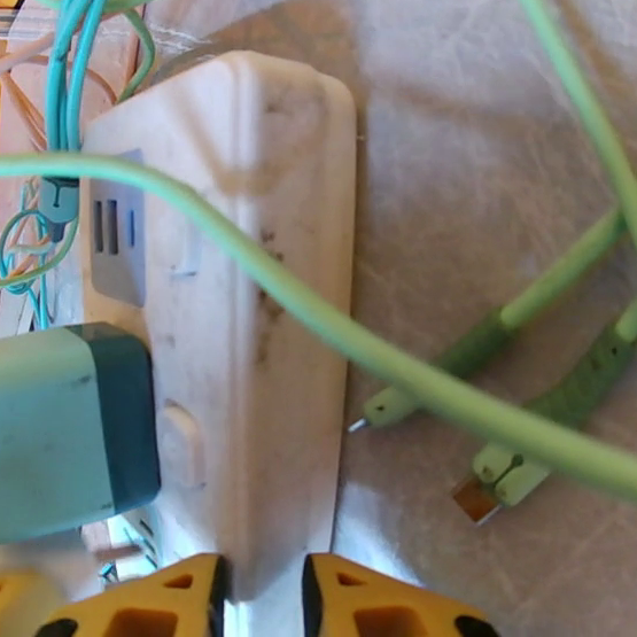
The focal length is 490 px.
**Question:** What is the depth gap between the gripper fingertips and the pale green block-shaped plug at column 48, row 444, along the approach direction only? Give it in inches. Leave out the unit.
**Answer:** 0.4

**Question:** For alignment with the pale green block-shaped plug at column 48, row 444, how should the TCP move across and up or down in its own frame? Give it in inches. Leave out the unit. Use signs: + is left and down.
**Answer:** 1.8, -0.8

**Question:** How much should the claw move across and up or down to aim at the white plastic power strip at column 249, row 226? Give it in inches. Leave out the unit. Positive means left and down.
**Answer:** 0.2, -2.5

